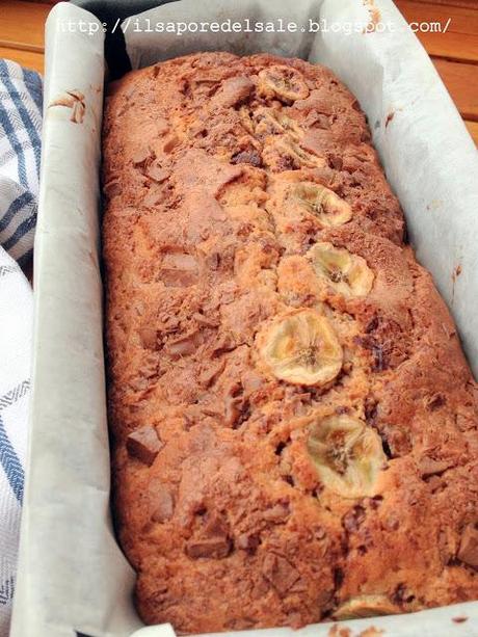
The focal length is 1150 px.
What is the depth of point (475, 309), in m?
0.426
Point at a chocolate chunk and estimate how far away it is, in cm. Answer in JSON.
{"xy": [209, 548], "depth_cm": 34.9}
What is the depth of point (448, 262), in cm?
45.0
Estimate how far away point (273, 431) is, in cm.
37.0
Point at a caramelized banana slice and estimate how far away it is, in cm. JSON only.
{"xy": [346, 455], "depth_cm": 37.0}
